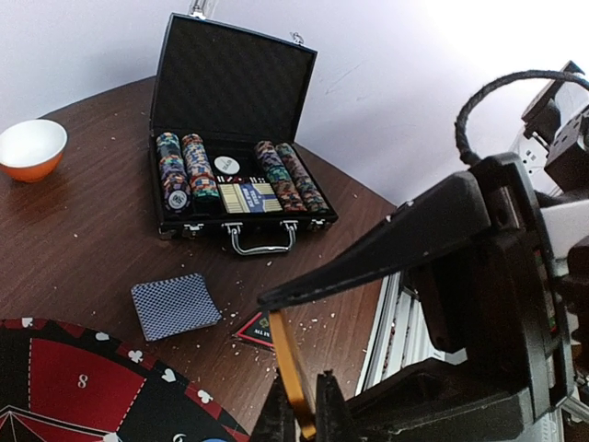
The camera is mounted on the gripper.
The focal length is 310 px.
Which is more close to camera, the spot at 466,321 or the spot at 156,342?
a) the spot at 466,321
b) the spot at 156,342
-> a)
If you measured straight from the spot at 312,229 to the spot at 262,207 with a ruler, what would you get?
a) 7 centimetres
b) 10 centimetres
-> b)
Do you think the spot at 381,353 or the spot at 312,229 is closer to the camera?
a) the spot at 312,229
b) the spot at 381,353
-> b)
Give the depth of the spot at 294,273 relative to the camera.
a) 15 centimetres
b) 26 centimetres
c) 78 centimetres
d) 45 centimetres
-> d)
Would the spot at 467,72 be more than 100 centimetres from the camera in this shot?
a) No
b) Yes
-> a)
depth from camera for the spot at 262,207
a) 47 centimetres
b) 23 centimetres
c) 97 centimetres
d) 11 centimetres
-> a)
